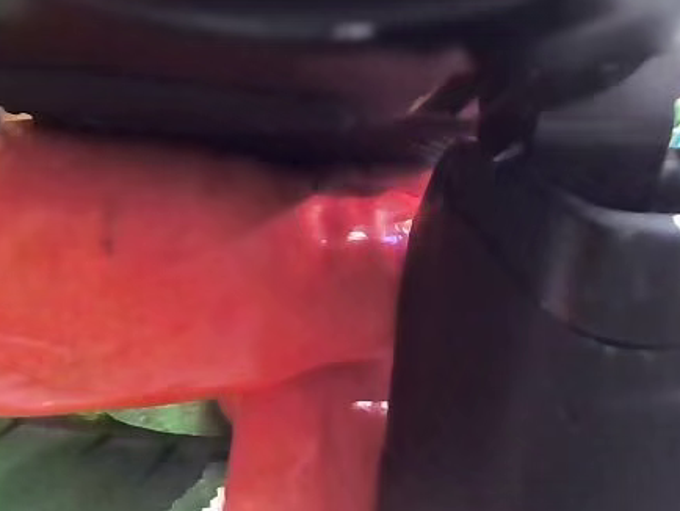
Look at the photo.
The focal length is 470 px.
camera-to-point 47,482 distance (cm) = 8
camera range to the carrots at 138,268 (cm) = 6
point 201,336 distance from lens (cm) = 6
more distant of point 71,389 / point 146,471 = point 146,471
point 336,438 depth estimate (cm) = 7
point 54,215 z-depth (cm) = 6
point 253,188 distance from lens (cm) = 6
